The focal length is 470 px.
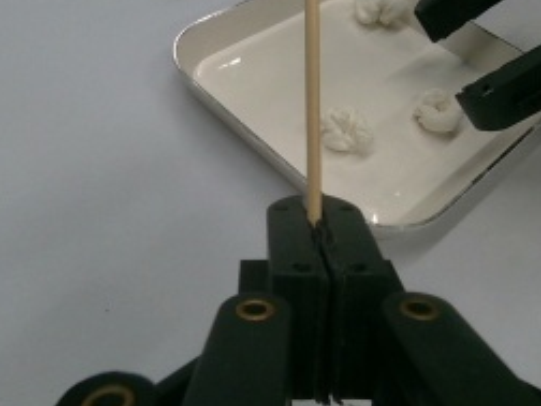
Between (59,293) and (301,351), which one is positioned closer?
(301,351)

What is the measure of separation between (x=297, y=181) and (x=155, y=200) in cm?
5.9

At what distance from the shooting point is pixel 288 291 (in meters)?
0.079

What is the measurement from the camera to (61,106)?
0.218 m

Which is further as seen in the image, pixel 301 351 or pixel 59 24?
pixel 59 24

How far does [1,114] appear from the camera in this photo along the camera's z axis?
0.211m

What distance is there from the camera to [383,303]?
0.073m

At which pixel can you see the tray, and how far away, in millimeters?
(269, 69), 243 millimeters

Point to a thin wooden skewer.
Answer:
(312,80)

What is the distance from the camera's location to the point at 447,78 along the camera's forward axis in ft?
0.827

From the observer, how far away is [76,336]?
15.6cm

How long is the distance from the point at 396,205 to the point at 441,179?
0.028 metres

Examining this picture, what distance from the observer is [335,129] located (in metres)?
0.204

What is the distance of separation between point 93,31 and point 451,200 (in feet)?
0.668

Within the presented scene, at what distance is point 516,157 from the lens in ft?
0.739

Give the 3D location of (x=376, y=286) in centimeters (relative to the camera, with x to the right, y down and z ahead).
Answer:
(1.8, 1.4, 7.8)

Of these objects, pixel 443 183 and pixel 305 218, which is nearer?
pixel 305 218

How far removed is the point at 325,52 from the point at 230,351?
0.221 meters

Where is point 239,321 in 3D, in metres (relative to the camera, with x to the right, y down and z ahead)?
(-0.005, 0.018, 0.070)
